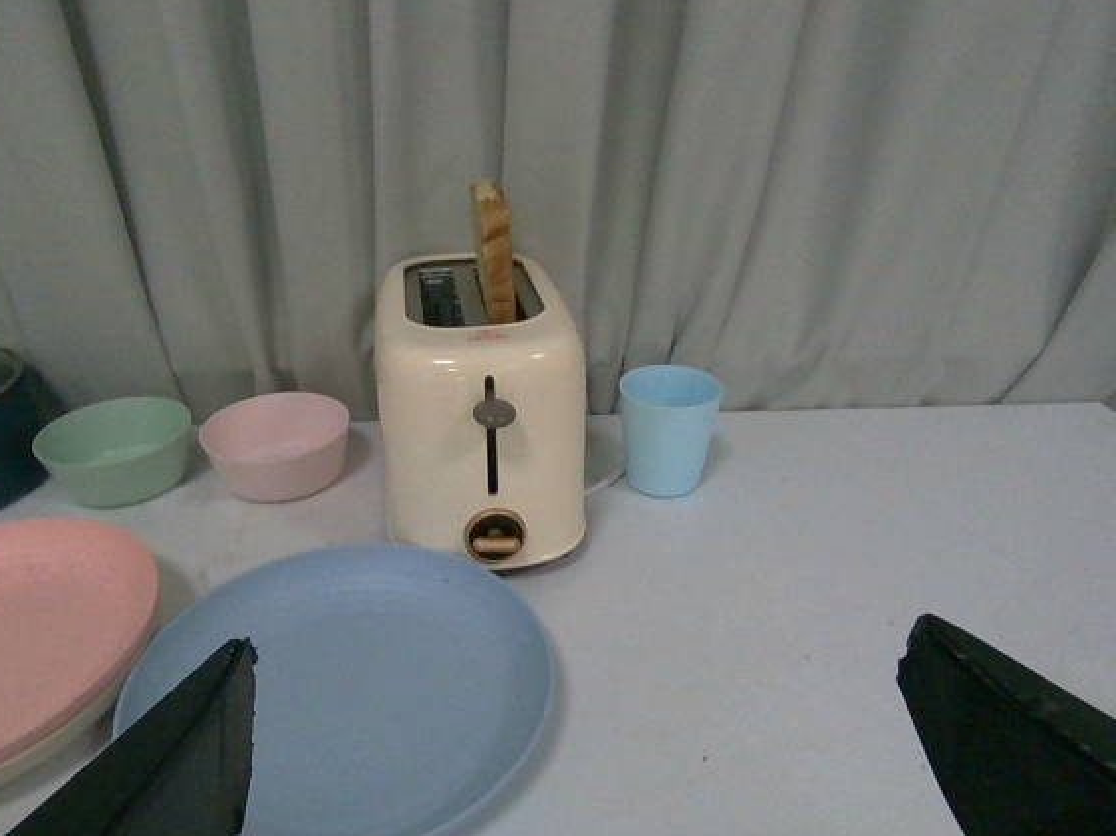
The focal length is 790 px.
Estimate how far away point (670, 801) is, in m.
0.382
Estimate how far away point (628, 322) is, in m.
0.670
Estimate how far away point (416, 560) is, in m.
0.510
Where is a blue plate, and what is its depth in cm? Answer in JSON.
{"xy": [408, 666], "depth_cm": 45.6}
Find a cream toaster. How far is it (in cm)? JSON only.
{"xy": [483, 402], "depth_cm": 45.0}
